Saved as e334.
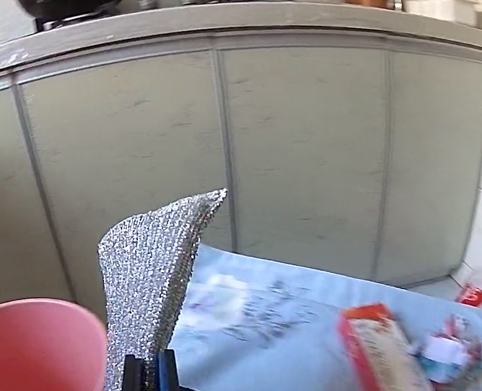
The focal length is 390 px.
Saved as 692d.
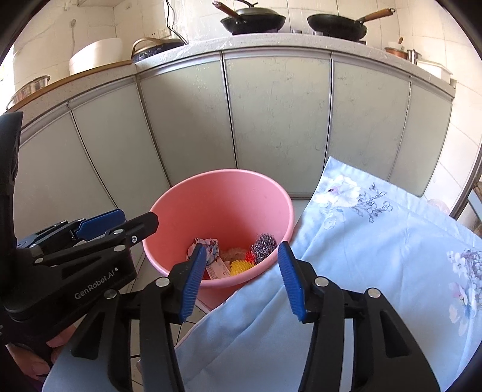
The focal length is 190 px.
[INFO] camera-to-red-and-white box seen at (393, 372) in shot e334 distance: 25 cm.
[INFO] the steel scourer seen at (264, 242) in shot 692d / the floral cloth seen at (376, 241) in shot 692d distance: 21 cm.
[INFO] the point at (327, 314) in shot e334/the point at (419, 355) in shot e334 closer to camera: The point at (419, 355) in shot e334.
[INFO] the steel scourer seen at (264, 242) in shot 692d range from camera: 35 cm.
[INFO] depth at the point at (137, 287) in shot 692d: 64 cm.
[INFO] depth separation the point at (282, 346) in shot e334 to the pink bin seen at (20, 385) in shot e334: 5 cm.
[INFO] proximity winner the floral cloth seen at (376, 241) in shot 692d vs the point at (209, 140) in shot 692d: The floral cloth seen at (376, 241) in shot 692d.
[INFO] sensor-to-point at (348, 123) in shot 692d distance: 62 cm.
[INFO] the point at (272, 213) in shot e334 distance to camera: 89 cm.
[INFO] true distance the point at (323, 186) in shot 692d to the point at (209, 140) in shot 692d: 59 cm.
